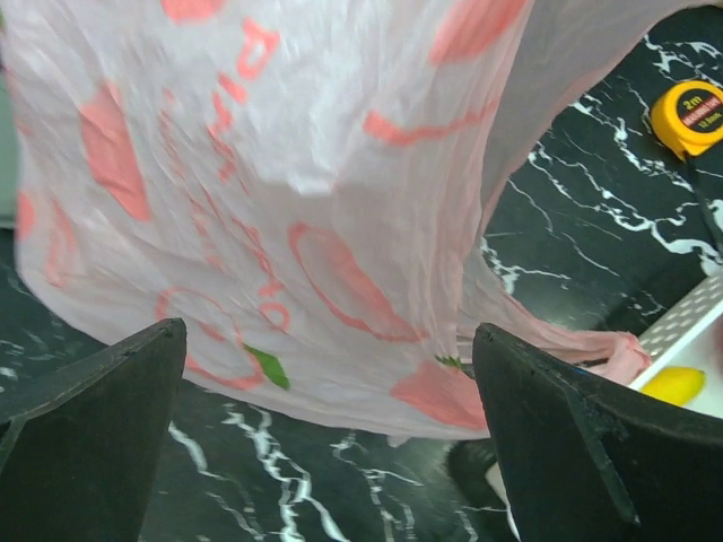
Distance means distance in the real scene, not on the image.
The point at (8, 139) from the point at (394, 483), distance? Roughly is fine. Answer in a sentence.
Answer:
The 3D distance between the point at (8, 139) and the point at (394, 483) comes to 38 cm.
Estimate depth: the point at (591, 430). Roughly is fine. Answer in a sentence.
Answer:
The point at (591, 430) has a depth from the camera of 8 cm.
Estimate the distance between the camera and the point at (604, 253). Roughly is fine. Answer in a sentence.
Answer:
Looking through the camera, the point at (604, 253) is about 40 cm away.
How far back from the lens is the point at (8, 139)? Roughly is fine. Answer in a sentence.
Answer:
Looking through the camera, the point at (8, 139) is about 35 cm away.
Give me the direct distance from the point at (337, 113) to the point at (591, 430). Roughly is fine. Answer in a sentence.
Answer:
Going straight from the point at (337, 113) to the point at (591, 430) covers 9 cm.
